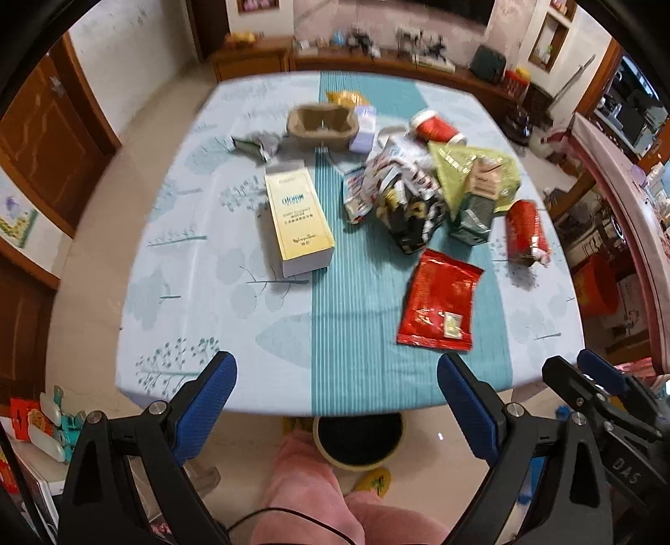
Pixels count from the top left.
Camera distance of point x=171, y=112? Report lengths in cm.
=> About 149.1cm
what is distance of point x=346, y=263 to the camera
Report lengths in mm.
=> About 275mm
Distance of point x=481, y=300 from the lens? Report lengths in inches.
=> About 10.4in
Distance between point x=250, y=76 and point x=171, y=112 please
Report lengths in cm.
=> About 93.3cm
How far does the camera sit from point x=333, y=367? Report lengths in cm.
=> About 23.4cm
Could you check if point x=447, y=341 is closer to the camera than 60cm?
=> Yes
